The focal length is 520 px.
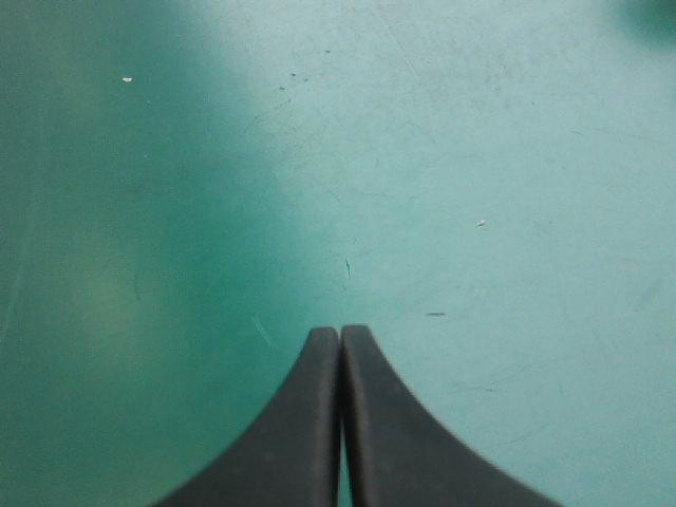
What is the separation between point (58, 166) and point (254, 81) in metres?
0.14

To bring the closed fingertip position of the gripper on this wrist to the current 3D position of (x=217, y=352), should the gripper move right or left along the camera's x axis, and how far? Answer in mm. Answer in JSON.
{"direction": "left", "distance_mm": 59}

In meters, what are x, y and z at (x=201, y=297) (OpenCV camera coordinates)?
(-0.070, 0.037, 0.274)

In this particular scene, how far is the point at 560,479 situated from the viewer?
0.21m

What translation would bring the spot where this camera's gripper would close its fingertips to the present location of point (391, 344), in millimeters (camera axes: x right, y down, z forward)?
(26, 24, 129)

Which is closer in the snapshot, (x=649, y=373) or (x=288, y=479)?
(x=288, y=479)

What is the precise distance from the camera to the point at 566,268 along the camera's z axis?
0.26 meters

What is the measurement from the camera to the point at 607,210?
26.8 cm

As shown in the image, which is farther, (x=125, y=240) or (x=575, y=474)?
(x=125, y=240)

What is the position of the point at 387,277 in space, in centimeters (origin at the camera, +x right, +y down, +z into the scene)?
(2.7, 2.5, 26.6)

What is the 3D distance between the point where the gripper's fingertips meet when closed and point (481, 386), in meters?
0.14

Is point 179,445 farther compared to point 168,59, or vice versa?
point 168,59

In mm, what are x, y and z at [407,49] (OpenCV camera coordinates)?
(48, -117, 344)

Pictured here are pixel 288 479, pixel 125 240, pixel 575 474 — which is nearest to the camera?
pixel 288 479

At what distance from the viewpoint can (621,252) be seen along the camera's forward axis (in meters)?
0.26

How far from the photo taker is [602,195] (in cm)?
27.3

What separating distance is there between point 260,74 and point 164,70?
70 mm

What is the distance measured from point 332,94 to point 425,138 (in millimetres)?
69

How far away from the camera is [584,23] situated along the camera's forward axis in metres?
0.33

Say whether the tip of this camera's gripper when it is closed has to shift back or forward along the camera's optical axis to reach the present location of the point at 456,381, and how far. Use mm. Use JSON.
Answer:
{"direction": "forward", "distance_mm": 117}

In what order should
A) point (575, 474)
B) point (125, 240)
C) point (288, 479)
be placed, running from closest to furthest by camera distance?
point (288, 479), point (575, 474), point (125, 240)

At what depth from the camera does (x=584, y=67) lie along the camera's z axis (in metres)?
0.32

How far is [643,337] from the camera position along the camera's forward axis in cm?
23.6

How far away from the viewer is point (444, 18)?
35.4 cm

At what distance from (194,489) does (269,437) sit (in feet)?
0.05

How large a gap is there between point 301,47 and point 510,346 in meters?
0.24

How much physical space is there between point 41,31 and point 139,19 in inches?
3.11
